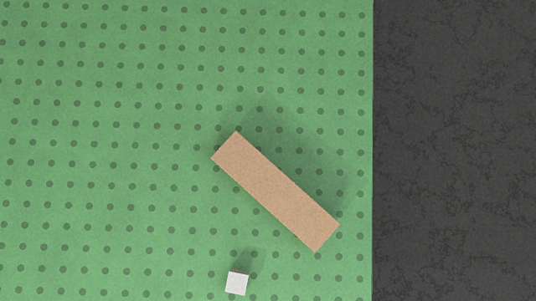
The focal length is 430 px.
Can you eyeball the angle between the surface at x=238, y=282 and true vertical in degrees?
90°
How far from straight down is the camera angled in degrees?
7°
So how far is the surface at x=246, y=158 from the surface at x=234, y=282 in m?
0.193 m
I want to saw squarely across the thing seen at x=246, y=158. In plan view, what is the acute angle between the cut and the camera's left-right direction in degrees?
49°
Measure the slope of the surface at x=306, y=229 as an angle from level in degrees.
0°
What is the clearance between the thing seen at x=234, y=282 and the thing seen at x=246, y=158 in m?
0.095 m
